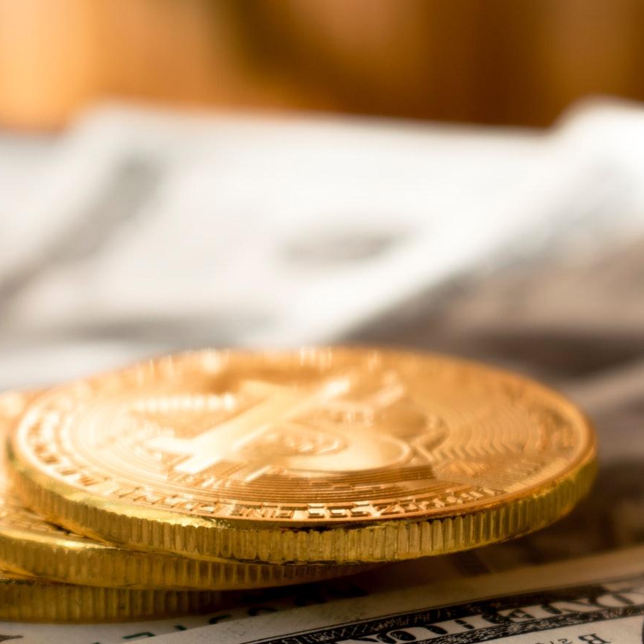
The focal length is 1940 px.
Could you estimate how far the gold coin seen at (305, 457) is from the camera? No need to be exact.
13 centimeters

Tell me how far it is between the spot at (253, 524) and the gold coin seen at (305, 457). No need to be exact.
1 centimeter

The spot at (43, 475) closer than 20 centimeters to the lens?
yes

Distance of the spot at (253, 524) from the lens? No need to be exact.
12 centimeters

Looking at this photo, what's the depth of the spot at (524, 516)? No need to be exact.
13 centimeters

